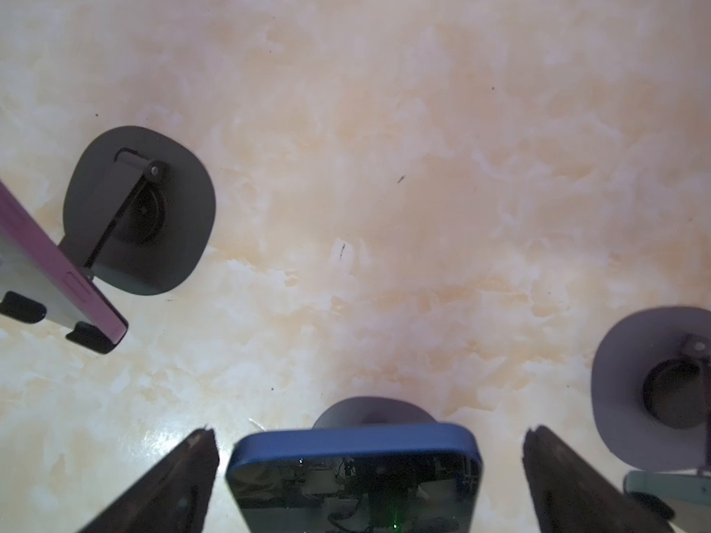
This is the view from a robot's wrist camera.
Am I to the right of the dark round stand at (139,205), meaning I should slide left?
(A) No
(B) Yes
(B)
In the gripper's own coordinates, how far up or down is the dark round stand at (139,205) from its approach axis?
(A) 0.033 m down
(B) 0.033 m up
(B)
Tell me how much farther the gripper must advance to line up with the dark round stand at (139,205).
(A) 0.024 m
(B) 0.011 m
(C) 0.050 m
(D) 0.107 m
(D)
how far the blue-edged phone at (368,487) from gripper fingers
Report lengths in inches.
0.4 in
